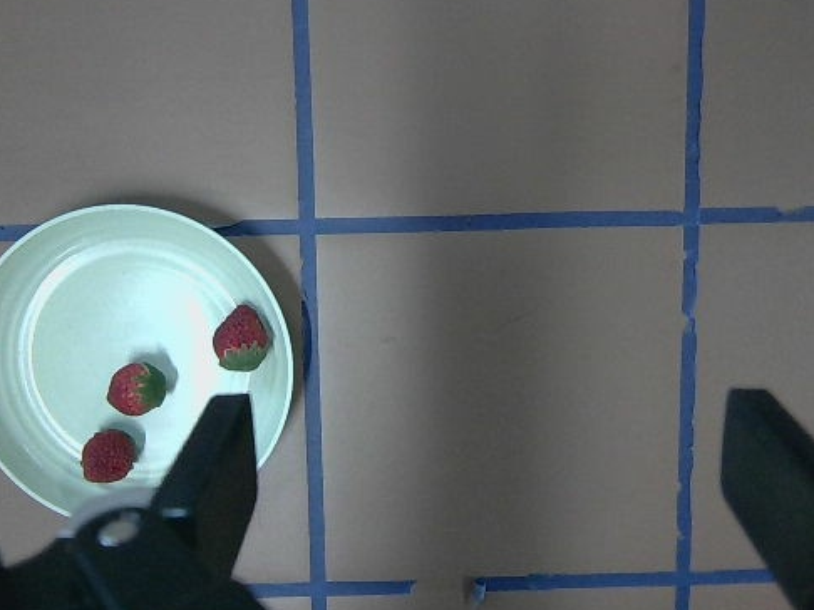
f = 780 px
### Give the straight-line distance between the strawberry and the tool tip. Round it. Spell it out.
Thirty-two centimetres

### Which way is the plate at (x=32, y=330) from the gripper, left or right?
Left

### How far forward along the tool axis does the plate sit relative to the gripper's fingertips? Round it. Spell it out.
Thirty centimetres

